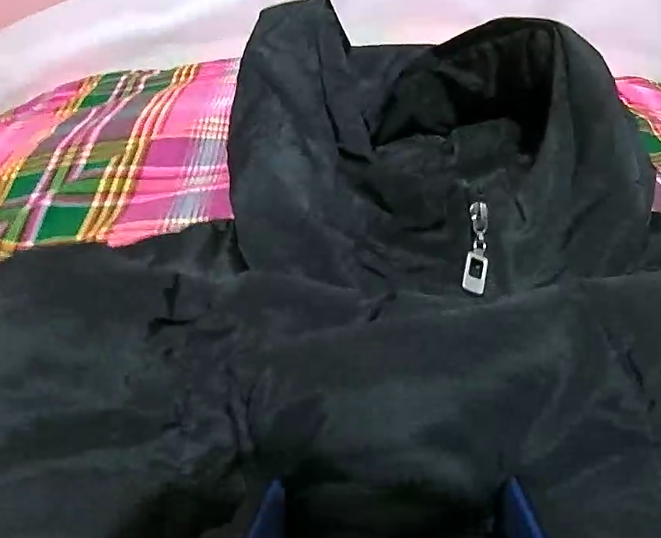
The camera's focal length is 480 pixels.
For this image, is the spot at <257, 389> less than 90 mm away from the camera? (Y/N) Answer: N
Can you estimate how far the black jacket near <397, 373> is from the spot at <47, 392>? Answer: around 96 mm
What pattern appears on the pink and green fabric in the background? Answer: The pink and green fabric has a plaid pattern.
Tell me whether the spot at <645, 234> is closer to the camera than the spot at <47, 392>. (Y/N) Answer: N
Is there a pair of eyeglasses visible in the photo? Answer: No, there are no eyeglasses visible in the photo.
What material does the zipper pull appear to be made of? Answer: Silver-coloured metal
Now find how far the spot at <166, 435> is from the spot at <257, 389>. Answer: around 26 mm
